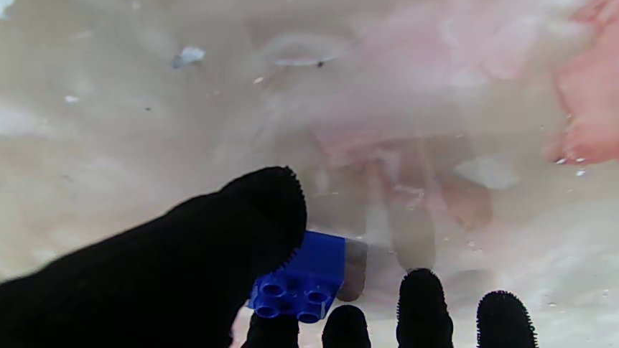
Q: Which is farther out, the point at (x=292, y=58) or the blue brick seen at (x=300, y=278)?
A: The blue brick seen at (x=300, y=278)
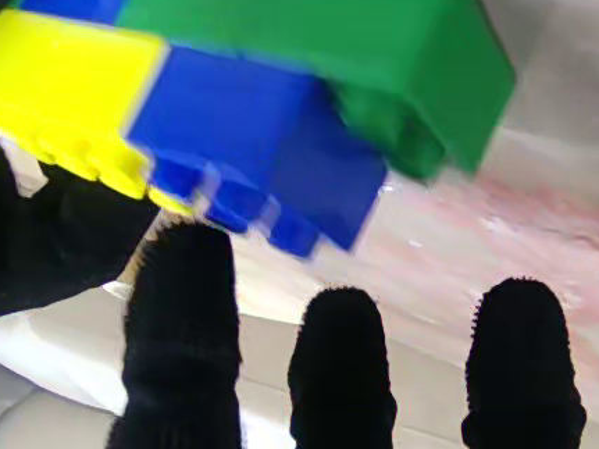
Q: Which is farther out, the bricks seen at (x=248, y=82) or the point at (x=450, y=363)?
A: The point at (x=450, y=363)
